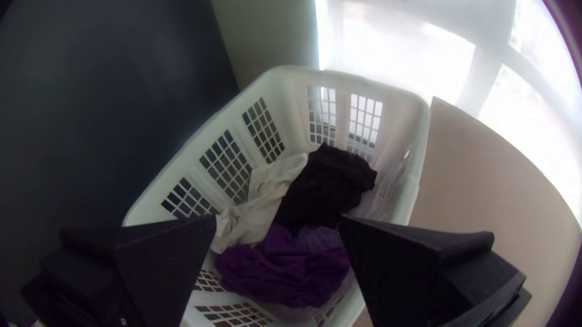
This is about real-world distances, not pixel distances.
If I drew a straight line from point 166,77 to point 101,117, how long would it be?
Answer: 13.0 inches.
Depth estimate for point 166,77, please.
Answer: 29.7 inches.
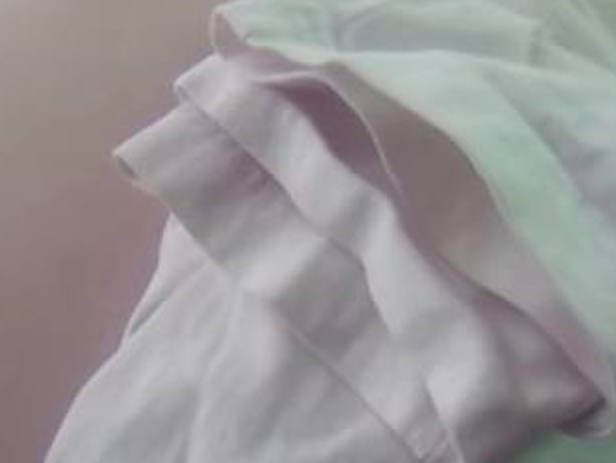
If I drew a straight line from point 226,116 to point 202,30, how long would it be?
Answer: 7.1 inches.
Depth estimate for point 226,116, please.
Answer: 7.3 inches.
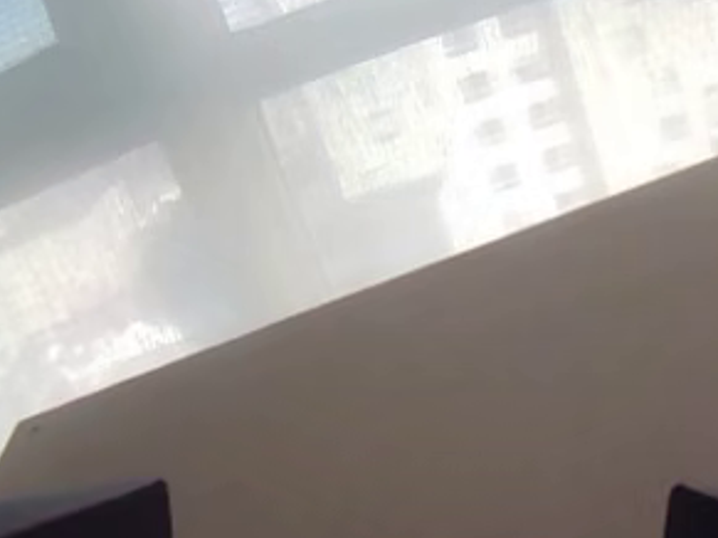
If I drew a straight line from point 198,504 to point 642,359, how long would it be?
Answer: 8.0 inches.
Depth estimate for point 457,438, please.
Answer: 13.4 inches.
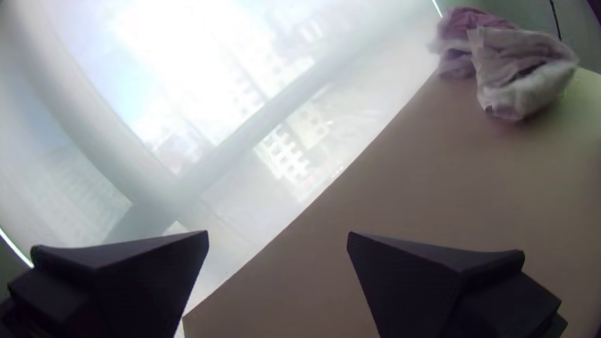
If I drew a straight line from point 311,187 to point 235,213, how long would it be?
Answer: 8.9 inches.
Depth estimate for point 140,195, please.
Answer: 19.8 inches.
